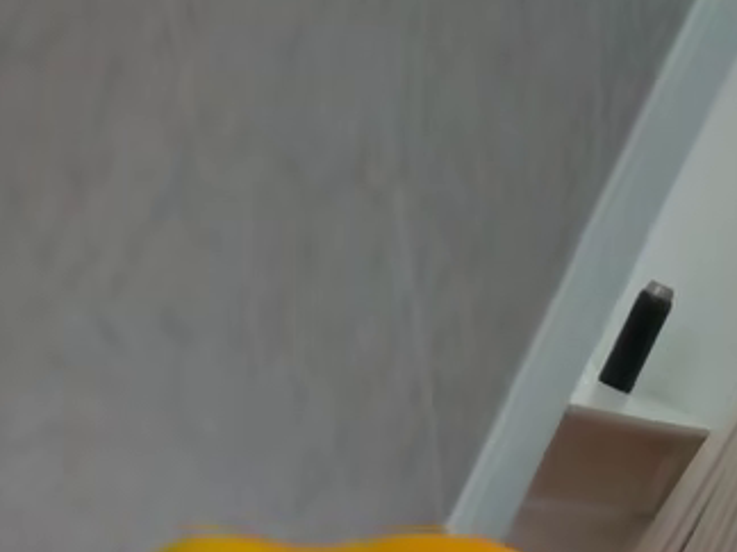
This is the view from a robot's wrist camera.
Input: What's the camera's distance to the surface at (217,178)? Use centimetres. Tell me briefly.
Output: 58.3 centimetres, roughly.
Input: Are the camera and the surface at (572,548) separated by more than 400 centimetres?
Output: nope
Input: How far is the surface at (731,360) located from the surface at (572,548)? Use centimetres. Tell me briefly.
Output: My estimate is 34.4 centimetres.
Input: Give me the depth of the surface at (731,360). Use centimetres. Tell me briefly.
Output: 193.3 centimetres from the camera.
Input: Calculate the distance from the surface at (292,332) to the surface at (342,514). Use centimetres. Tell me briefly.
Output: Approximately 14.0 centimetres.
